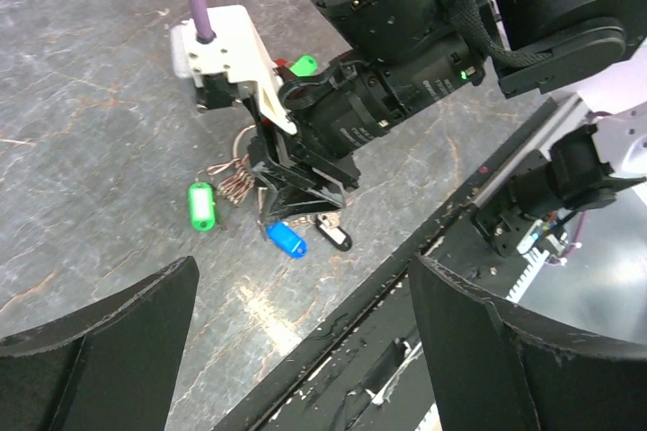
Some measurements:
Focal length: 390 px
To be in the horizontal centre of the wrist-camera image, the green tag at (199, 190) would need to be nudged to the right.
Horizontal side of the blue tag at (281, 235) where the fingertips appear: right
